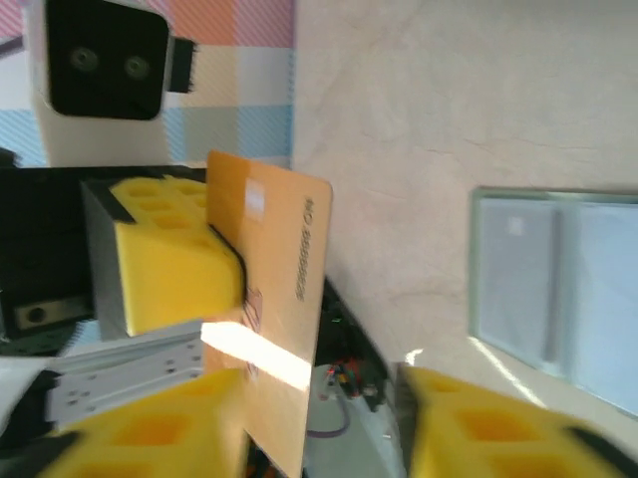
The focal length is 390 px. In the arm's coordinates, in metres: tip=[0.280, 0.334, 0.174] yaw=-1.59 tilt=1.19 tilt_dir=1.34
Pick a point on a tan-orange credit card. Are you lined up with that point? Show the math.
Tan-orange credit card: pixel (274, 289)
Where the gripper would land, going straight down: right of the image
Error right in the image ≈ -0.018 m
Error up in the image ≈ 0.019 m
Image right, in the arm's axes = (cos(yaw), sin(yaw)) = (cos(-1.59), sin(-1.59)) = (-0.019, -1.000)
Image up, in the arm's axes = (-sin(yaw), cos(yaw)) = (1.000, -0.019)
Move = error right * image right + error up * image up = -0.018 * (-0.019, -1.000) + 0.019 * (1.000, -0.019) = (0.019, 0.018) m
New position = tip + move = (0.280, 0.334) + (0.019, 0.018) = (0.299, 0.352) m
Distance to move = sqrt(0.019^2 + 0.018^2) = 0.026 m
Lined up (within 0.02 m)? 0.026 >= 0.02, so no
